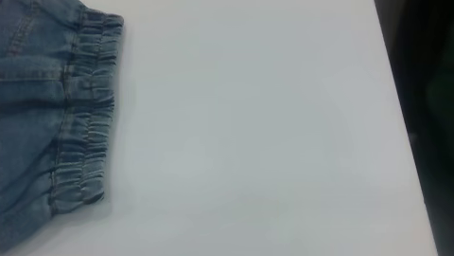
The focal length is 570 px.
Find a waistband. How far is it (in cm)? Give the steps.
Pixel: (86, 109)
Opposite edges: (67, 110), (112, 115)
Size in pixels = sqrt((112 - 67)^2 + (115 - 110)^2) = 45 px
True size: about 4.1 cm
Distance = focal length * true size / size in pixels = 570 * 4.1 / 45 = 51.9 cm
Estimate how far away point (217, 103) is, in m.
0.532
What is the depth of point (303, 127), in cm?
51.4
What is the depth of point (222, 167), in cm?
49.4
